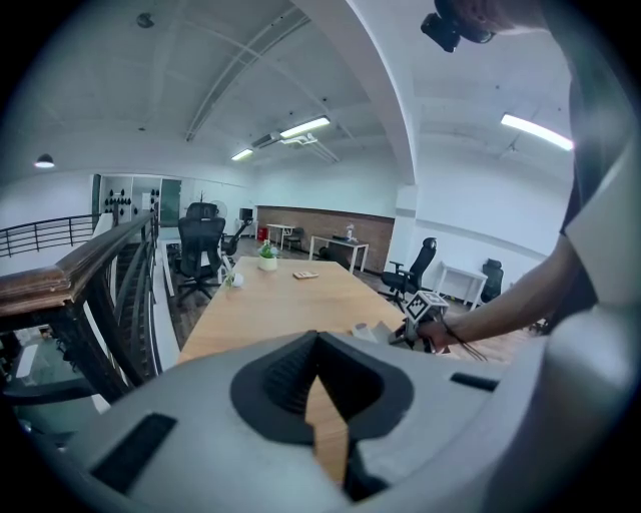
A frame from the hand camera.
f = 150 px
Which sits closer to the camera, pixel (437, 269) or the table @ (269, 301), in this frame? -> the table @ (269, 301)
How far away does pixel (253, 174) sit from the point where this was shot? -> 514 cm
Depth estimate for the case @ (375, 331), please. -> 47 cm
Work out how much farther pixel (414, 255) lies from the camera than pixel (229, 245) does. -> 39 cm
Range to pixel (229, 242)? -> 249 cm
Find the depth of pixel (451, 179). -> 218 cm
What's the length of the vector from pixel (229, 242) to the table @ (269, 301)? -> 241 cm
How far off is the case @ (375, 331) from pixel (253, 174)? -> 637 cm
